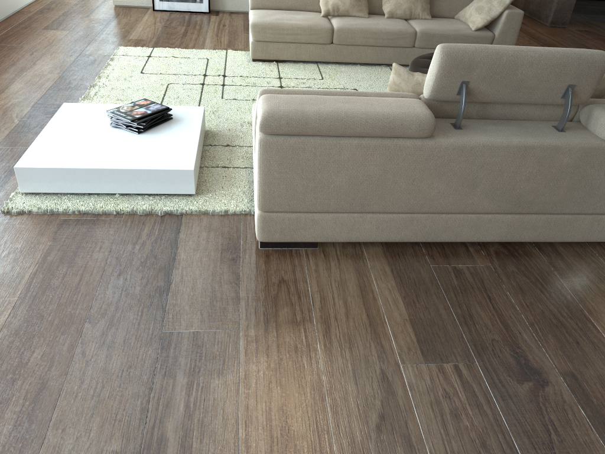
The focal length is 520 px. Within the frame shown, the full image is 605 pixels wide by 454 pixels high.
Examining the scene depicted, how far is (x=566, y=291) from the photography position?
2404 millimetres

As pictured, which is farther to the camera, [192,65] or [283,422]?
[192,65]

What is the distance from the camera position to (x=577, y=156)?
7.79 feet

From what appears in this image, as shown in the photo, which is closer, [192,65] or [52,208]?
[52,208]

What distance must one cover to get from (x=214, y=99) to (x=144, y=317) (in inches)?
94.5

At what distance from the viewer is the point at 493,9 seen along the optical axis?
4953 mm

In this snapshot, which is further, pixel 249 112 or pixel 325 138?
pixel 249 112

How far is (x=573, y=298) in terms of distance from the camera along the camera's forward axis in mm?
2362

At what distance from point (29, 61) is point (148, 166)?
268cm

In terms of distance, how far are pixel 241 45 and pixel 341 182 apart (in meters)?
3.63

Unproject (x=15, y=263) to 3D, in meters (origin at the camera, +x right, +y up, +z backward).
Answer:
(-1.27, -0.16, -2.31)

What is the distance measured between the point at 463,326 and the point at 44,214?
209 centimetres

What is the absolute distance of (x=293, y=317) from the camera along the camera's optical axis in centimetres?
215

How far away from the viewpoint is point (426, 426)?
175 centimetres

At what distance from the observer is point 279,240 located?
8.15 ft

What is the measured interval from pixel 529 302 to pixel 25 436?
2.01m

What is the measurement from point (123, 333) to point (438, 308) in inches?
50.9

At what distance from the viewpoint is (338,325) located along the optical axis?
6.97ft

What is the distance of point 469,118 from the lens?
8.28 ft

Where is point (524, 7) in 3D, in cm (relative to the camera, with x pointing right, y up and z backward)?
(332, 328, -785)

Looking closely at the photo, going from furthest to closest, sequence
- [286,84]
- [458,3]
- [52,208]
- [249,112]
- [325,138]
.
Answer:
[458,3]
[286,84]
[249,112]
[52,208]
[325,138]

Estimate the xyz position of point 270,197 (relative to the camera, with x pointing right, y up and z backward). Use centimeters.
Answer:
(-14, 13, -235)

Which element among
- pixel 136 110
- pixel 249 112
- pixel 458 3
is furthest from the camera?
pixel 458 3
